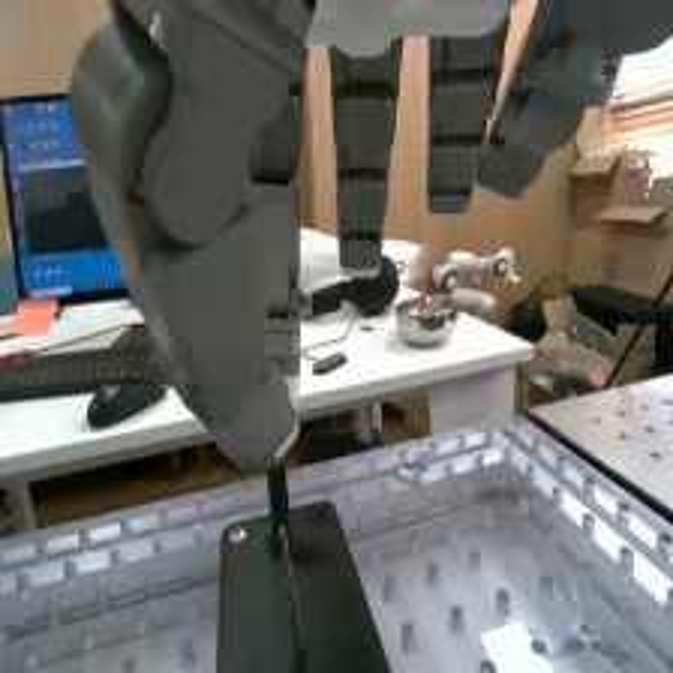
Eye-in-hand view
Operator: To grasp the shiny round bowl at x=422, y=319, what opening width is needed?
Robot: 99 millimetres
